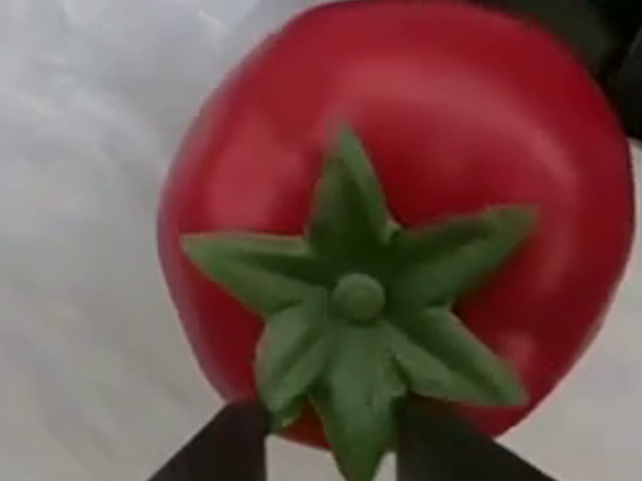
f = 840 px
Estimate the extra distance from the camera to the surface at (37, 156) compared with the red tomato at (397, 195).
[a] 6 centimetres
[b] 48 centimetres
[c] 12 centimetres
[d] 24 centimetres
a

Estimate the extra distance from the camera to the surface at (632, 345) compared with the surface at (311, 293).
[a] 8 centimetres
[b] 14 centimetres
a

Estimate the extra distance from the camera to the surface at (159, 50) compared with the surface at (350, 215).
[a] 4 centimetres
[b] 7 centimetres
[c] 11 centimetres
b

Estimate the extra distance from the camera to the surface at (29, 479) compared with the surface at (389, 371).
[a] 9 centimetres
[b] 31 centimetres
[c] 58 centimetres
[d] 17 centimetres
a

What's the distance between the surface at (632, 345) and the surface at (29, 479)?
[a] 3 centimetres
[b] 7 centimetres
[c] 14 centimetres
c

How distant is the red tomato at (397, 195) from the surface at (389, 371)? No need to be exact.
2 centimetres.

